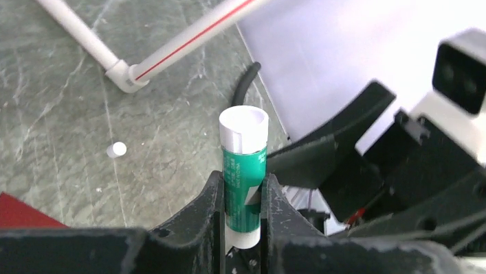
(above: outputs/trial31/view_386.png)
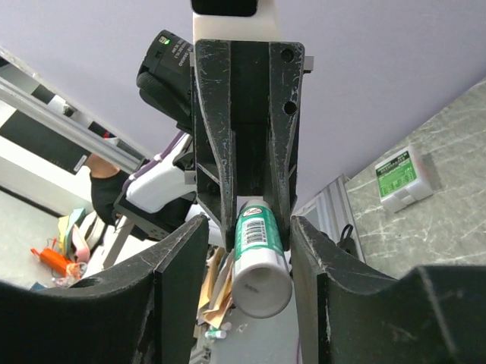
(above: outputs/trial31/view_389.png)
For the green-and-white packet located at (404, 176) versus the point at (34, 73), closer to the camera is the green-and-white packet located at (404, 176).
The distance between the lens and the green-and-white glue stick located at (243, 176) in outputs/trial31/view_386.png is 0.12 m.
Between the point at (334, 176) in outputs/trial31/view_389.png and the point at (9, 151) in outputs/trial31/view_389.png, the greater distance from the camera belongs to the point at (9, 151) in outputs/trial31/view_389.png.
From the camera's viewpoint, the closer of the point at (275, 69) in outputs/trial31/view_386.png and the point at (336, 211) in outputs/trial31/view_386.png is the point at (336, 211) in outputs/trial31/view_386.png.
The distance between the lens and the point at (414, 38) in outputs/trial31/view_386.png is 0.59 m.
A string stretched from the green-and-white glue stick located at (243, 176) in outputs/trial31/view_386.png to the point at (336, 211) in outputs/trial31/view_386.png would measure 0.14 m.
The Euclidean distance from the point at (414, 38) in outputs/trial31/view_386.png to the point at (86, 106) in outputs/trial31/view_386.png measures 0.62 m.
